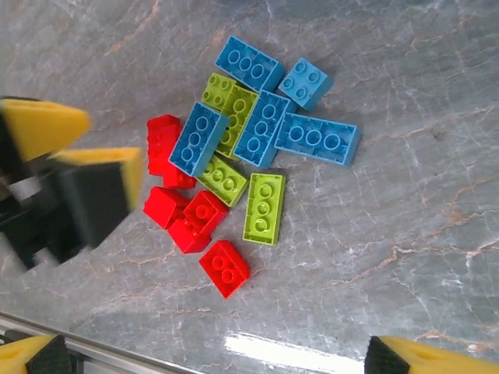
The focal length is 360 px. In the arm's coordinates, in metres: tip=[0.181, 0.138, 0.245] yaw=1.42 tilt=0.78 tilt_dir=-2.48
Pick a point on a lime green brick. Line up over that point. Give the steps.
Lime green brick: pixel (267, 187)
Going straight down, the gripper lands at: (385, 274)
Offset right in the picture ≈ -0.097 m
Offset up in the picture ≈ 0.075 m
Picture right, in the arm's axes = (cos(yaw), sin(yaw)) = (cos(1.42), sin(1.42)) = (0.150, 0.989)
Picture up, in the arm's axes = (-sin(yaw), cos(yaw)) = (-0.989, 0.150)
Move = offset right × picture right + offset up × picture up = -0.097 × (0.150, 0.989) + 0.075 × (-0.989, 0.150) = (-0.089, -0.085) m
New position = tip + move = (0.181, 0.138) + (-0.089, -0.085) = (0.092, 0.053) m
Distance to move = √((-0.089)² + (-0.085)²) = 0.123 m
Lined up to begin with (within 0.02 m)? 0.123 ≥ 0.02, so no
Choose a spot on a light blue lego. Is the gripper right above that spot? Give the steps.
Light blue lego: pixel (249, 64)
Going straight down, the gripper lands at: (385, 274)
Offset right in the picture ≈ -0.112 m
Offset up in the picture ≈ 0.194 m
Picture right, in the arm's axes = (cos(yaw), sin(yaw)) = (cos(1.42), sin(1.42)) = (0.150, 0.989)
Picture up, in the arm's axes = (-sin(yaw), cos(yaw)) = (-0.989, 0.150)
Move = offset right × picture right + offset up × picture up = -0.112 × (0.150, 0.989) + 0.194 × (-0.989, 0.150) = (-0.209, -0.082) m
New position = tip + move = (0.181, 0.138) + (-0.209, -0.082) = (-0.028, 0.056) m
Distance to move = √((-0.209)² + (-0.082)²) = 0.225 m
Lined up (within 0.02 m)? 0.225 ≥ 0.02, so no
